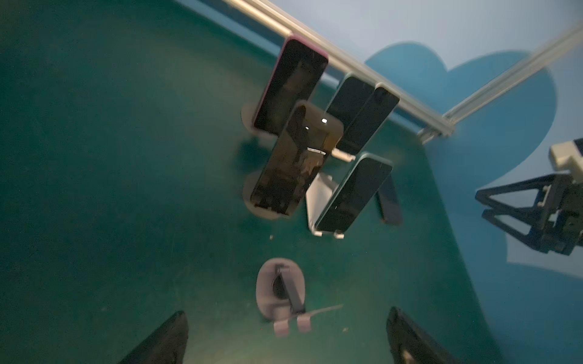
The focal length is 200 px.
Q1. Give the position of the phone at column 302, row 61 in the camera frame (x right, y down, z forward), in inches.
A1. (0.9, -7.3, 11.3)

